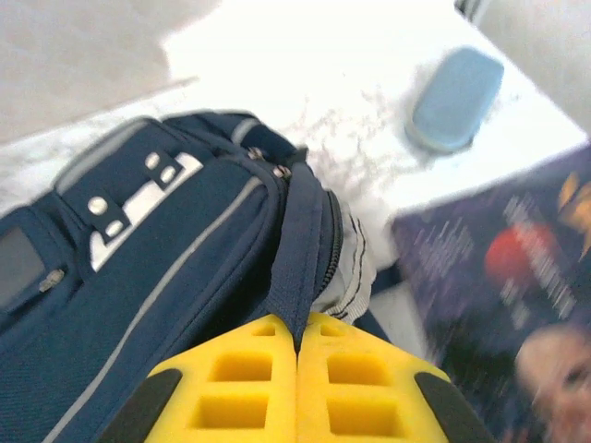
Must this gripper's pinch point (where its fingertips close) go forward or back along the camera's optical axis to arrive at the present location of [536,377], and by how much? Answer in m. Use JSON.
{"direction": "forward", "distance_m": 0.083}

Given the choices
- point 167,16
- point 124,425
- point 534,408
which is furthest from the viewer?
point 167,16

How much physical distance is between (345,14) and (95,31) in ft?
1.120

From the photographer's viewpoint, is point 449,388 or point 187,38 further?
point 187,38

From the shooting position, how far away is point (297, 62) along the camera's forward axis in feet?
1.733

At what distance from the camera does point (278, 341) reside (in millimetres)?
75

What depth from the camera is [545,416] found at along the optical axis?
6.74 inches

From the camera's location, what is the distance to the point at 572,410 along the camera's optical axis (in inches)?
6.60

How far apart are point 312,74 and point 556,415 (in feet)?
1.549

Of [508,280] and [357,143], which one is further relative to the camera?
[357,143]

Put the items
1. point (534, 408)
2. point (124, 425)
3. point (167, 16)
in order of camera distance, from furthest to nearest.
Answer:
1. point (167, 16)
2. point (534, 408)
3. point (124, 425)

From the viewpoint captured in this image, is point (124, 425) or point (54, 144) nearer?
point (124, 425)

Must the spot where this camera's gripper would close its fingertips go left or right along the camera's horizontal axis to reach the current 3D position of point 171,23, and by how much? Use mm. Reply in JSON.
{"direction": "left", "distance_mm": 147}

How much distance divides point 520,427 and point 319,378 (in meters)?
0.170

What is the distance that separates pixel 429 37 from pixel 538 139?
227 mm

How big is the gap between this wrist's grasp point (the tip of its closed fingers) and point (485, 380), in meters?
0.147

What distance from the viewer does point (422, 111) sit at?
45.1cm

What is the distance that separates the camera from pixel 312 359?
0.225ft

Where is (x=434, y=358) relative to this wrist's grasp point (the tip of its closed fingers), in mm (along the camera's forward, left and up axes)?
(111, -79, -50)

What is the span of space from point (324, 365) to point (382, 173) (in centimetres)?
40.3

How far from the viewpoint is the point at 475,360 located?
7.62 inches

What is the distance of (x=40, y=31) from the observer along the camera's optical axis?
370mm

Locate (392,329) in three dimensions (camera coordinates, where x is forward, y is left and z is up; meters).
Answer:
(0.366, -0.100, -0.111)

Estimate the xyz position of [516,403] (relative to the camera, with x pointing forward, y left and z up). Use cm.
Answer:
(17.8, -11.1, -9.2)

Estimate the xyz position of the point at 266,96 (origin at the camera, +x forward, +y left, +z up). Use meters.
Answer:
(0.499, 0.039, 0.171)

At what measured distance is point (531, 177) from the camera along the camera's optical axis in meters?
0.215

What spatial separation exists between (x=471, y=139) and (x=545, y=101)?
0.164 meters
